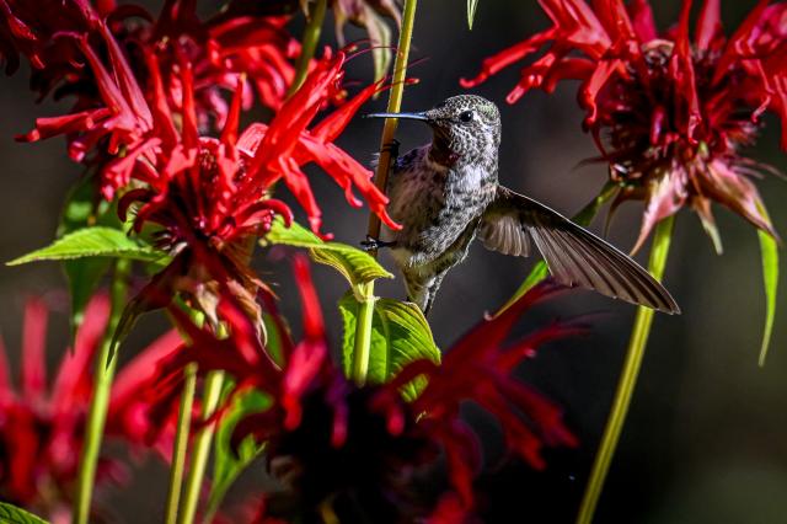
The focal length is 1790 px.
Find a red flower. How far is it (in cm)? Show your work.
Location: (376, 418)
Edge pixels: (181, 363), (561, 422)
Apparent size = sqrt((561 - 181)^2 + (422 - 363)^2) = 385 px
Real size: about 7.4 cm
Distance from the camera = focal length * real size / apparent size = 1790 * 7.4 / 385 = 34.4 cm
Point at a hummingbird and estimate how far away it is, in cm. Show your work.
Location: (490, 213)
Edge pixels: (367, 115), (679, 311)
Apparent size = sqrt((679 - 367)^2 + (311 - 115)^2) = 368 px
Real size: about 9.8 cm
Distance from the camera = focal length * real size / apparent size = 1790 * 9.8 / 368 = 47.7 cm
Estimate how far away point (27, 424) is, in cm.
46.7
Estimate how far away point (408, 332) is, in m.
0.38
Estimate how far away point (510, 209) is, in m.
0.49
